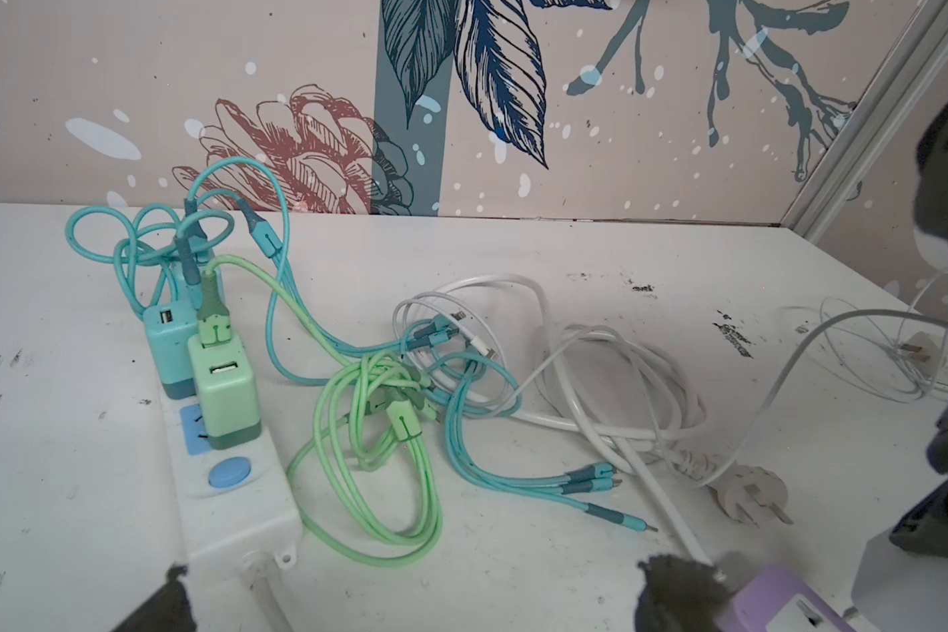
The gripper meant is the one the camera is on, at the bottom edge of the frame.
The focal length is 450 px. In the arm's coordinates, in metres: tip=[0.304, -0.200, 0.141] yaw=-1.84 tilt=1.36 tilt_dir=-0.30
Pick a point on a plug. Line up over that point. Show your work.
Plug: at (937, 595)
Spot straight below the gripper: below the image
Gap right in the image ≈ 0.209 m
Gap up in the image ≈ 0.031 m
Image right, in the arm's axes = (cos(yaw), sin(yaw)) = (cos(-1.84), sin(-1.84)) = (-0.266, -0.964)
Image up, in the arm's axes = (-sin(yaw), cos(yaw)) = (0.964, -0.266)
Move = gap right · image right + gap up · image up = 0.209 · (-0.266, -0.964) + 0.031 · (0.964, -0.266) = (-0.026, -0.210) m
Target = tip + move = (0.304, -0.200) + (-0.026, -0.210) = (0.278, -0.410) m
Length of the move = √((-0.026)² + (-0.210)²) = 0.212 m
Already lined up (within 0.02 m)? 0.212 ≥ 0.02, so no
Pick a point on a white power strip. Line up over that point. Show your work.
White power strip: at (237, 505)
Spot straight below the gripper: below the image
Gap right in the image ≈ -0.067 m
Gap up in the image ≈ 0.080 m
Image right, in the arm's axes = (cos(yaw), sin(yaw)) = (cos(-1.84), sin(-1.84)) = (-0.266, -0.964)
Image up, in the arm's axes = (-sin(yaw), cos(yaw)) = (0.964, -0.266)
Move = gap right · image right + gap up · image up = -0.067 · (-0.266, -0.964) + 0.080 · (0.964, -0.266) = (0.095, 0.043) m
Target = tip + move = (0.304, -0.200) + (0.095, 0.043) = (0.399, -0.157) m
Length of the move = √(0.095² + 0.043²) = 0.104 m
Already lined up (within 0.02 m)? 0.104 ≥ 0.02, so no
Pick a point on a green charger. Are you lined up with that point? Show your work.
Green charger: at (223, 388)
Spot straight below the gripper: below the image
Gap right in the image ≈ -0.078 m
Gap up in the image ≈ 0.112 m
Image right, in the arm's axes = (cos(yaw), sin(yaw)) = (cos(-1.84), sin(-1.84)) = (-0.266, -0.964)
Image up, in the arm's axes = (-sin(yaw), cos(yaw)) = (0.964, -0.266)
Move = gap right · image right + gap up · image up = -0.078 · (-0.266, -0.964) + 0.112 · (0.964, -0.266) = (0.129, 0.045) m
Target = tip + move = (0.304, -0.200) + (0.129, 0.045) = (0.433, -0.155) m
Length of the move = √(0.129² + 0.045²) = 0.137 m
Lined up (within 0.02 m)? 0.137 ≥ 0.02, so no
